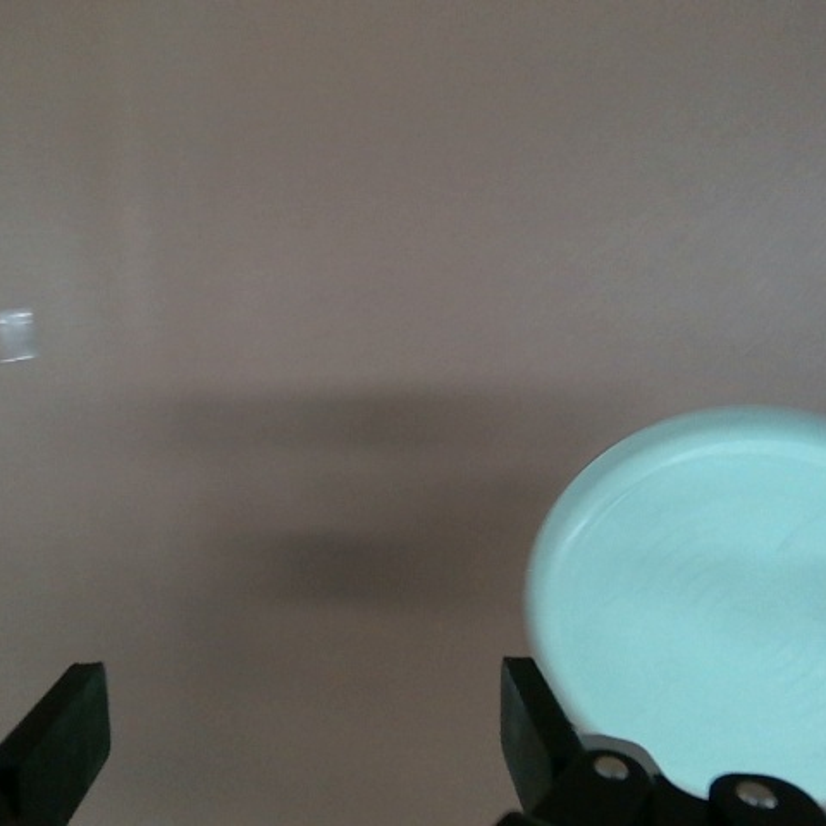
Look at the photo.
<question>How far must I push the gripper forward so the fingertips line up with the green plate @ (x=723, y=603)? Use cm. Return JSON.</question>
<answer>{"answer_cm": 12.4}</answer>
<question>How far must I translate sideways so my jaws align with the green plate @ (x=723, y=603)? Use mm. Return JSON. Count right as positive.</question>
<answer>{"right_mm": 174}</answer>
